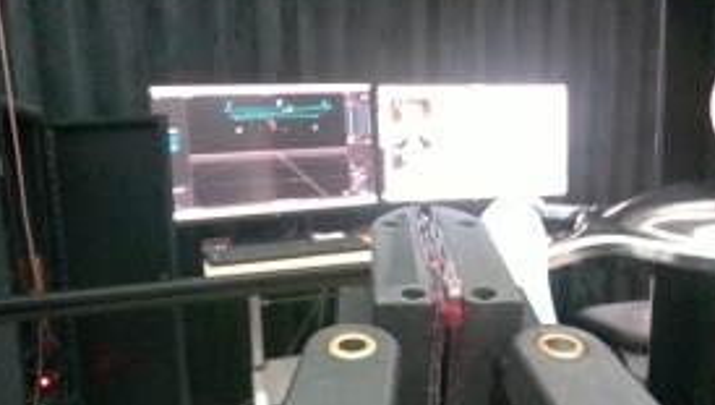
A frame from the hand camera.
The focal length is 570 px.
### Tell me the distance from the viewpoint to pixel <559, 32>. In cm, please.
Its depth is about 224.6 cm.

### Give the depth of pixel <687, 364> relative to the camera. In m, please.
That's 1.421 m.

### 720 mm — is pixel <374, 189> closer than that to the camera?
no

